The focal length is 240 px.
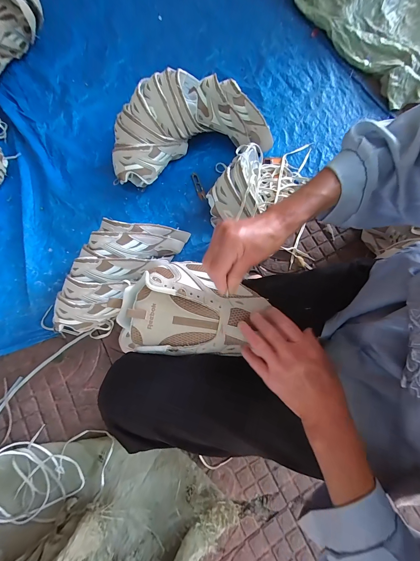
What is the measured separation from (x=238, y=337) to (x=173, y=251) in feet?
1.35

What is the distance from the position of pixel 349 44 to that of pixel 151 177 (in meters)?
0.86

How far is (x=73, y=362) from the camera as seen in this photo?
67.1 cm

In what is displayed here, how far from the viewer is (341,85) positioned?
0.88 meters

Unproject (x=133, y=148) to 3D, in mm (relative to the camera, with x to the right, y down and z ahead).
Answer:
(-211, -361, 669)

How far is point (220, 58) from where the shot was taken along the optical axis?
92.8cm

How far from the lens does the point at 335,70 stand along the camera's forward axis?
876 millimetres

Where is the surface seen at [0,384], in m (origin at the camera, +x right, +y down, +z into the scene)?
(-0.564, 0.279, 0.655)

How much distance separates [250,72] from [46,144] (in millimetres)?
756

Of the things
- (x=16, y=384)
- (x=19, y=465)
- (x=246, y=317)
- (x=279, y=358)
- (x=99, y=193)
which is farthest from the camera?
(x=99, y=193)

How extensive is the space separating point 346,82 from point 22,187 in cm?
116.5

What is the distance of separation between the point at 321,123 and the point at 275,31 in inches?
15.08

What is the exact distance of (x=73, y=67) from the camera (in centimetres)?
88.7

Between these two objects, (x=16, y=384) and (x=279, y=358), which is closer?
(x=279, y=358)

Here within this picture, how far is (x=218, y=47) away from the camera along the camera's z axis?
0.92 m

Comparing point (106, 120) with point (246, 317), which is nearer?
point (246, 317)

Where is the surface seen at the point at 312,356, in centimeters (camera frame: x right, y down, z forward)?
(11.4, 8.4, 26.9)

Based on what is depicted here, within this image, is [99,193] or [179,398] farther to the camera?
[99,193]

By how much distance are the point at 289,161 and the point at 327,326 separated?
2.183 ft

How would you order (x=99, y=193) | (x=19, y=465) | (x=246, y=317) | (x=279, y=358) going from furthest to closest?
(x=99, y=193) → (x=19, y=465) → (x=246, y=317) → (x=279, y=358)

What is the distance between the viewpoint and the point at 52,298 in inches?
27.92

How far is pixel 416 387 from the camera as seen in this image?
239mm

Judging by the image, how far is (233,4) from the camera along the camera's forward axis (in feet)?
3.14
